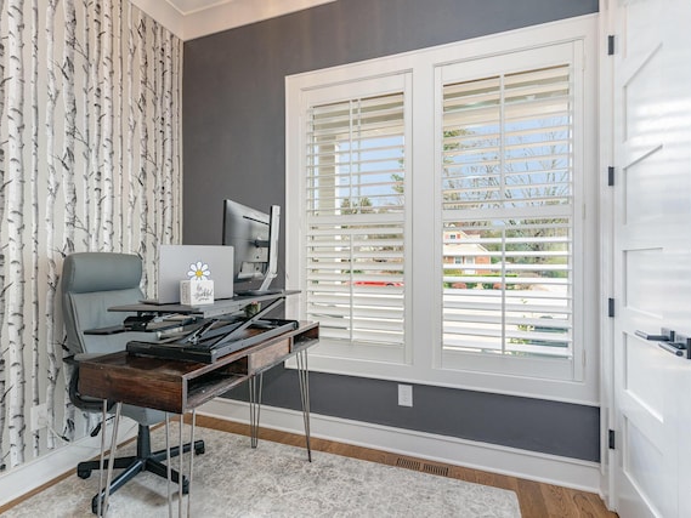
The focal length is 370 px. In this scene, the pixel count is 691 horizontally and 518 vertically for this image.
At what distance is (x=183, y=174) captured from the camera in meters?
3.03

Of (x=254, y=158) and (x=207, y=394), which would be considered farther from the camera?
(x=254, y=158)

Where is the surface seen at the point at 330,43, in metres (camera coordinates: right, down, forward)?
(-0.11, -1.52, 2.58)

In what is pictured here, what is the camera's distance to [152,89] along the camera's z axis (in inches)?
108

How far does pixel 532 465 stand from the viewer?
2.14 meters

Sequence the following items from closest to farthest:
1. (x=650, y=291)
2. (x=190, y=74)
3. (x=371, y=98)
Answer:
(x=650, y=291)
(x=371, y=98)
(x=190, y=74)

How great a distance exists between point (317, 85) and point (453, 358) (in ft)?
6.76

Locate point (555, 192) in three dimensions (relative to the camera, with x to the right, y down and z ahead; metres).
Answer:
(1.17, -0.37, 2.11)

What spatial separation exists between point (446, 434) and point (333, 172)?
6.10ft

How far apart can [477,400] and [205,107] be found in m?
2.95

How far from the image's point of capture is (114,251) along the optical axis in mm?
2454

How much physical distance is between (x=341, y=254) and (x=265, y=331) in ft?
3.14

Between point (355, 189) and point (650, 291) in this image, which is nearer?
point (650, 291)

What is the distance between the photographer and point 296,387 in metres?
2.65

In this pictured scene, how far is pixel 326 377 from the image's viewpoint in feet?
8.49

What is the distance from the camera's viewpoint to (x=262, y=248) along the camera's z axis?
1.94 m

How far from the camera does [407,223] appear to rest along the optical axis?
2382mm

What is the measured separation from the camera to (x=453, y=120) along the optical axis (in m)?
2.30

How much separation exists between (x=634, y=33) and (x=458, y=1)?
1.01 metres

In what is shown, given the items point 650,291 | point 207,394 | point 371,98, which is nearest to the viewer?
point 207,394

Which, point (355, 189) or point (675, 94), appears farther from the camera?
point (355, 189)

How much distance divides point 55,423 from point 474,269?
2.60 meters

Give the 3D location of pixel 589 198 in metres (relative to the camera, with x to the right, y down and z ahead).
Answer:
(1.31, -0.33, 2.04)
